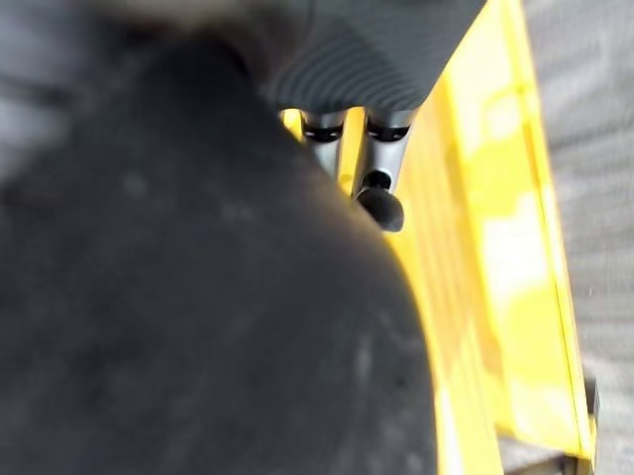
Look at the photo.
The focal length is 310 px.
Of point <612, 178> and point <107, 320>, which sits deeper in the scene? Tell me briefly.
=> Point <612, 178>, I'd say.
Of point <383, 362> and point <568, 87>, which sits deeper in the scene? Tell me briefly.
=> Point <568, 87>, I'd say.
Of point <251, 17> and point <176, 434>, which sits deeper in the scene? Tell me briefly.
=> Point <251, 17>, I'd say.
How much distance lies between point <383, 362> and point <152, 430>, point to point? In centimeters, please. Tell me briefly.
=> ~4.1 cm
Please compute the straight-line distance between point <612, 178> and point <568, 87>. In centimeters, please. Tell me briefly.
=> I'd say 15.5 cm.
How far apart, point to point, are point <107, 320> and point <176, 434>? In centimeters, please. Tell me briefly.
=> Around 1.9 cm, point to point.
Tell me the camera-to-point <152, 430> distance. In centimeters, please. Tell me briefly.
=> Roughly 4.3 cm from the viewpoint.
